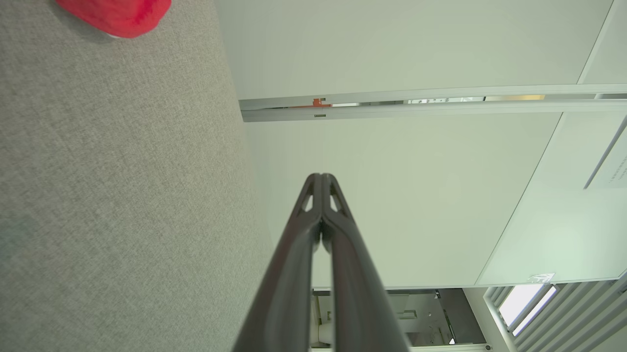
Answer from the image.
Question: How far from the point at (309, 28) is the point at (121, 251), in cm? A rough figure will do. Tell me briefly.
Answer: About 62cm, straight-line.

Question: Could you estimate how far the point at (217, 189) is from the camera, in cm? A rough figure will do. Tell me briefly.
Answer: 29cm.

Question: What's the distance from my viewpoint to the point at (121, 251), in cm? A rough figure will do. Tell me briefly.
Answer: The camera is 16cm from the point at (121, 251).

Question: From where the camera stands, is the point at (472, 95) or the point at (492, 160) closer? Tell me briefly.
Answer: The point at (472, 95).

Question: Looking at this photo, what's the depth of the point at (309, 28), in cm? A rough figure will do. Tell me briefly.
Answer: I'd say 60cm.

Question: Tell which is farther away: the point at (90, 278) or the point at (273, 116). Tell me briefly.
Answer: The point at (273, 116) is the farther one.

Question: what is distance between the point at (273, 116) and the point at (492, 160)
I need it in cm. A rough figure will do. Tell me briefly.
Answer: Estimated: 71cm.

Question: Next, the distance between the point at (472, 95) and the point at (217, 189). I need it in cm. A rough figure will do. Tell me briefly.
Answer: About 70cm.

